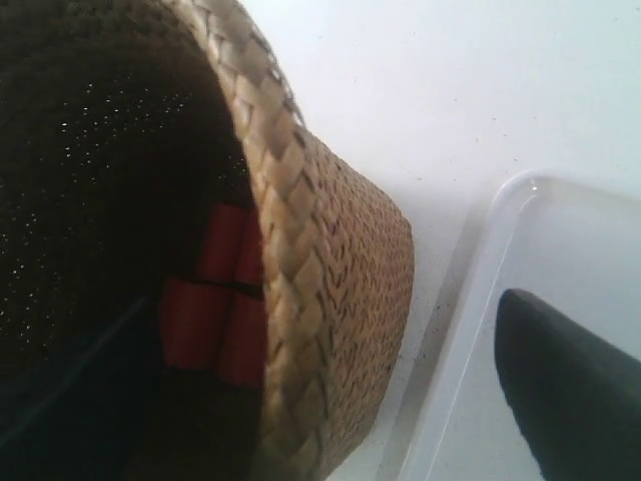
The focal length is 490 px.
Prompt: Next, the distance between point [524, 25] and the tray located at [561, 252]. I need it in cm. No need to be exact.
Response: 15

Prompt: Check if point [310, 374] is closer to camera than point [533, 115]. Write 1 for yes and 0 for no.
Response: 1

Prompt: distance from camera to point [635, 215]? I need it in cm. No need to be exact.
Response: 29

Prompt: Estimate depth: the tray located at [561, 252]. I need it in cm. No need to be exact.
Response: 30

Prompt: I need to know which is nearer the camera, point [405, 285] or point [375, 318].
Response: point [375, 318]

